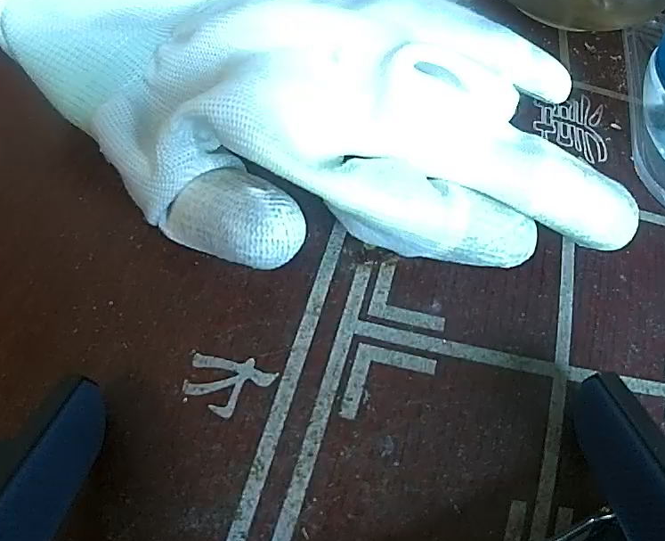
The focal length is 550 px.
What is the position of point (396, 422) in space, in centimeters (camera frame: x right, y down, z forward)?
(1.9, 4.4, 15.5)

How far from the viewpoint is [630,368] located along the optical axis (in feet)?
0.53

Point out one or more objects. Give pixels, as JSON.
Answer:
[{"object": "white glove", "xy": [325, 111]}]

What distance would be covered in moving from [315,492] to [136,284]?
3.59 inches

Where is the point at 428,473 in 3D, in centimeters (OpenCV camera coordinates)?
(2.7, 5.8, 14.8)

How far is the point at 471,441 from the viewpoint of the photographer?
152 millimetres

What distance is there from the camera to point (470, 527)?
13.9 cm

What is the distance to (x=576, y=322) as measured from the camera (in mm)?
169

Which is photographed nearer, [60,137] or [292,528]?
[292,528]

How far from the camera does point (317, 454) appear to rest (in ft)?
0.50

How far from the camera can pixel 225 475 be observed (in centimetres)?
14.8

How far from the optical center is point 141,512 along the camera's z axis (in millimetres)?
143

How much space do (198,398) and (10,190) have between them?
0.13 meters

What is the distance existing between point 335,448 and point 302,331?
0.04 meters

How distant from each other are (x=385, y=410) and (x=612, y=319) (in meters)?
0.08

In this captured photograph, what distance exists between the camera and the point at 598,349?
0.538ft

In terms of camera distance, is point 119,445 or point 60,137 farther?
point 60,137
